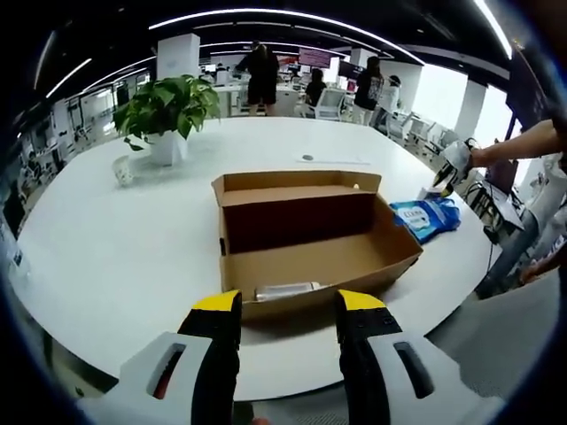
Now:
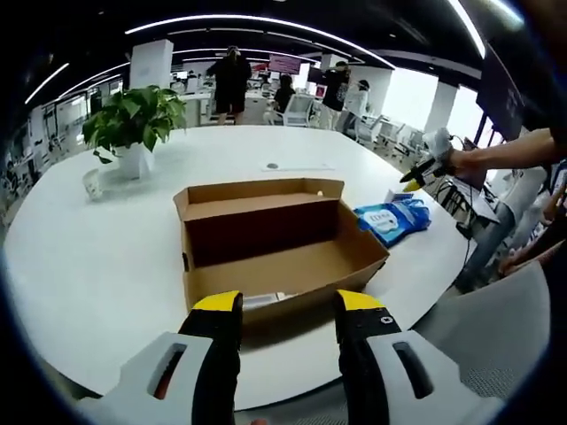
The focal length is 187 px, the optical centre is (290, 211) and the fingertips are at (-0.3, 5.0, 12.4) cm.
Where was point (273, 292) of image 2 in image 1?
[308, 281]
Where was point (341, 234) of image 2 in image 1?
[376, 228]
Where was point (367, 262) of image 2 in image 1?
[400, 257]
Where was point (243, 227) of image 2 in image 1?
[281, 215]
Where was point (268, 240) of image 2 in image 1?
[305, 230]
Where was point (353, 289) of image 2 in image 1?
[377, 285]
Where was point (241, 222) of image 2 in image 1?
[278, 210]
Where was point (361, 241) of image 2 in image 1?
[395, 235]
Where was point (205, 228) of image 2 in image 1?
[243, 215]
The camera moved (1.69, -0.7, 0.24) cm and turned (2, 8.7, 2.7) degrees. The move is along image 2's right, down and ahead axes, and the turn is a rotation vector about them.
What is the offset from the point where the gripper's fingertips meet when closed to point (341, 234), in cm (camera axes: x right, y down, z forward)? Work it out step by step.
In image 1: (376, 228)
Lens distortion: small
Corrected for the turn = (376, 228) rotated by (-2, -8.7, -2.7) degrees = (345, 230)
Shift in x = 345 - 341 = 4 px, too small to triangulate
Depth by eye ≈ 36.9 cm
Right of the camera ≈ 10.5 cm
Down from the camera ≈ 4.7 cm
Offset = (right, down, depth) - fingertips = (10.5, 4.7, 36.9) - (-0.3, 5.0, 12.4) = (10.8, -0.3, 24.5) cm
Would the fingertips close on that exact spot? no
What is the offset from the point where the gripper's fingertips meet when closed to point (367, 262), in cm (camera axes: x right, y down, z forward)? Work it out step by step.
In image 1: (400, 257)
Lens distortion: too large to triangulate
Depth by eye ≈ 30.9 cm
Right of the camera ≈ 13.9 cm
Down from the camera ≈ 9.3 cm
Offset = (right, down, depth) - fingertips = (13.9, 9.3, 30.9) - (-0.3, 5.0, 12.4) = (14.2, 4.3, 18.5) cm
Would the fingertips close on that exact spot? no
